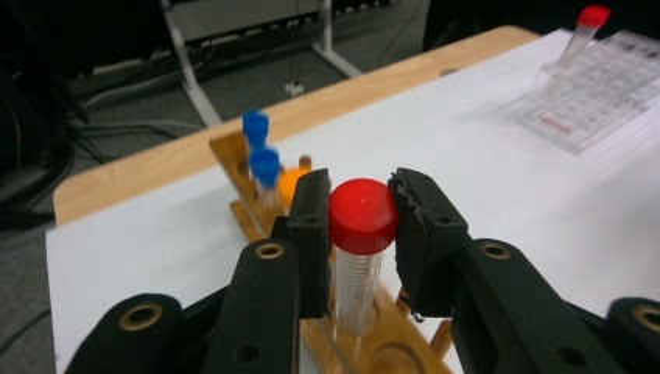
- the blue cap located at <265, 156> length (mm): 21
- the blue cap located at <265, 156> width estimate (mm): 15
